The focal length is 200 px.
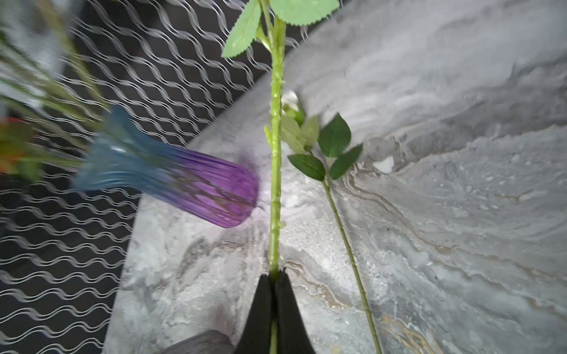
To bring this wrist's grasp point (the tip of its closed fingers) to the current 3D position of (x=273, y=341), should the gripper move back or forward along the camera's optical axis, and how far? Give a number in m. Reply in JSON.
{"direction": "back", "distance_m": 0.034}

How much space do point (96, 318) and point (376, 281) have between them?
84.1cm

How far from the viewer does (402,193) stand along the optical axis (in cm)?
20.9

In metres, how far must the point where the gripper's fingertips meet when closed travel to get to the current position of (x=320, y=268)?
0.161

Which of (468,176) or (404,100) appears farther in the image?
(404,100)

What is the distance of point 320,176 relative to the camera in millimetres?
259

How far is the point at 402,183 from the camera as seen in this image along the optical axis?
0.699 feet

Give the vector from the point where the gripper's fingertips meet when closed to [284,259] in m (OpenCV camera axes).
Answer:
(0.012, 0.060, 0.179)

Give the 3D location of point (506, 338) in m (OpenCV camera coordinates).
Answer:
(0.160, 0.106, 0.137)

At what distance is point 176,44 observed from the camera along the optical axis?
0.452 metres

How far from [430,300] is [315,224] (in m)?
0.129

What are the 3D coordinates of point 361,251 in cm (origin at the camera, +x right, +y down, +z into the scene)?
(9.3, 7.9, 21.5)

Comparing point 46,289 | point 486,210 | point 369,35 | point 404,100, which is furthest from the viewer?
point 46,289

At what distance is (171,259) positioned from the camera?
473mm

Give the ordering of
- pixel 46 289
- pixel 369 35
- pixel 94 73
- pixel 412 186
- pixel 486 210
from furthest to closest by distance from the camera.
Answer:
pixel 46 289 → pixel 94 73 → pixel 369 35 → pixel 412 186 → pixel 486 210

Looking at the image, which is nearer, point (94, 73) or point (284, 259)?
point (284, 259)

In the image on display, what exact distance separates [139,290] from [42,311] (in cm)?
28.2

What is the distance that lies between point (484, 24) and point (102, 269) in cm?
103.5

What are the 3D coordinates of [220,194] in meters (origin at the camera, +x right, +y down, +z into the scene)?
(-0.085, 0.029, 0.305)

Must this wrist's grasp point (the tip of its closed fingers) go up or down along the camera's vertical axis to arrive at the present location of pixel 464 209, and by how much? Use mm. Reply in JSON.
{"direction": "up", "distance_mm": 22}

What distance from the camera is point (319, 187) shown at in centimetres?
28.0

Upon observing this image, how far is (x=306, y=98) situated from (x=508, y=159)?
0.875 feet

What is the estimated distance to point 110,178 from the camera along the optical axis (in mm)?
216

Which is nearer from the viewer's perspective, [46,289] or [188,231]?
[188,231]

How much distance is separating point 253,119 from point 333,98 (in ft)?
0.652

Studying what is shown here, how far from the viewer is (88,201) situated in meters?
0.711

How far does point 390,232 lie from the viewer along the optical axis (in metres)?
0.204
